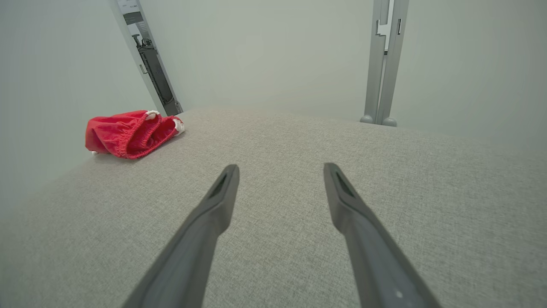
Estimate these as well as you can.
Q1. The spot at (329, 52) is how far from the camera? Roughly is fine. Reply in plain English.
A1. From where the picture was taken, the spot at (329, 52) is about 63 cm away.

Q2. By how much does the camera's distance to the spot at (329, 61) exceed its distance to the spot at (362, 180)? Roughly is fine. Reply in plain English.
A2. The spot at (329, 61) sits deeper in the scene than the spot at (362, 180), by 40 cm.

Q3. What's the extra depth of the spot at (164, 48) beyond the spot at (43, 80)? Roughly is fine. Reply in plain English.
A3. Relative to the camera, the spot at (164, 48) is deeper than the spot at (43, 80) by 40 cm.

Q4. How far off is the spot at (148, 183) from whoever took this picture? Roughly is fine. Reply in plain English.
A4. From where the picture was taken, the spot at (148, 183) is about 30 cm away.

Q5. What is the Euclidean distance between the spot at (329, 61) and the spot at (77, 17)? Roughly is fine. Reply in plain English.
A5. A straight line from the spot at (329, 61) to the spot at (77, 17) would be 80 cm long.

